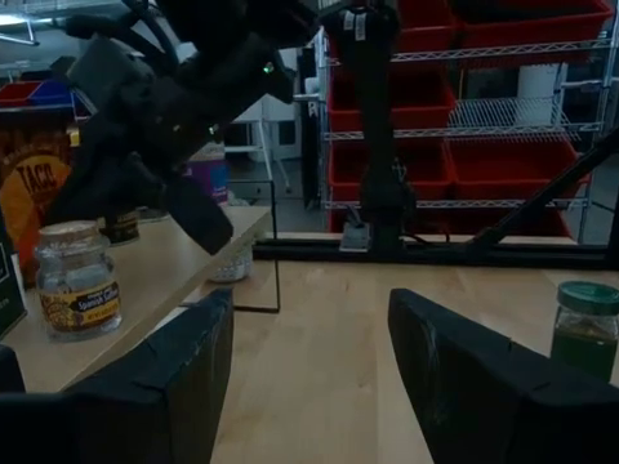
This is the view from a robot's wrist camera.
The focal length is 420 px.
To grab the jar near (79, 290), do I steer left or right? Left, no doubt.
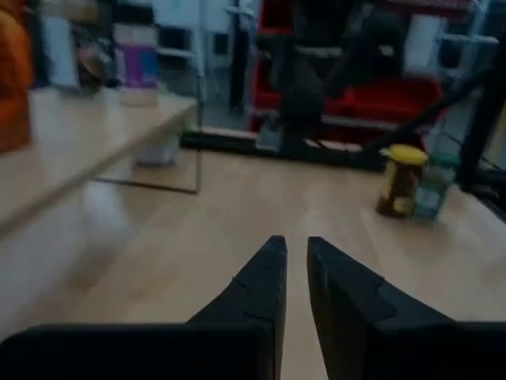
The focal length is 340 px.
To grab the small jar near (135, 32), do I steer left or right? Left, no doubt.
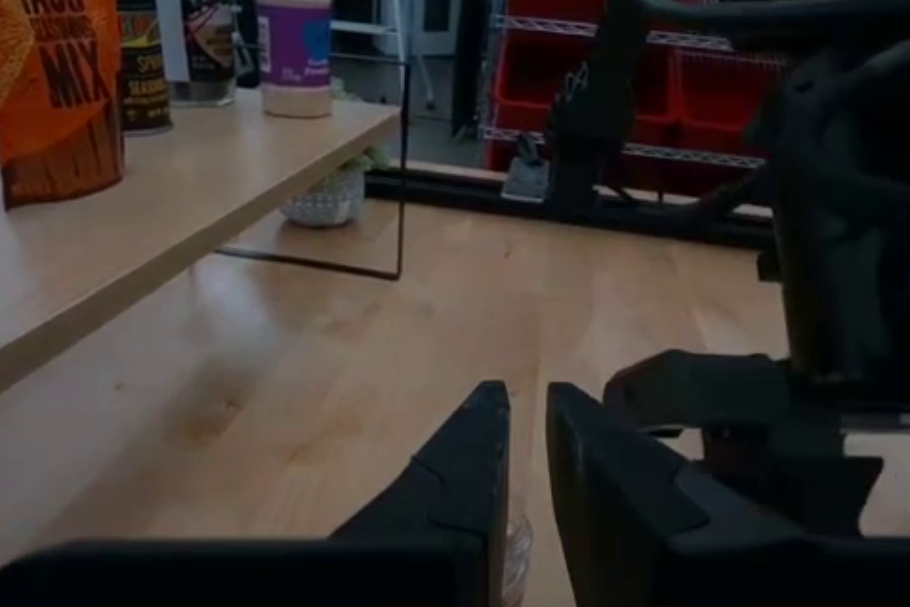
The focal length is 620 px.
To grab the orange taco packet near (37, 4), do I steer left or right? Left, no doubt.
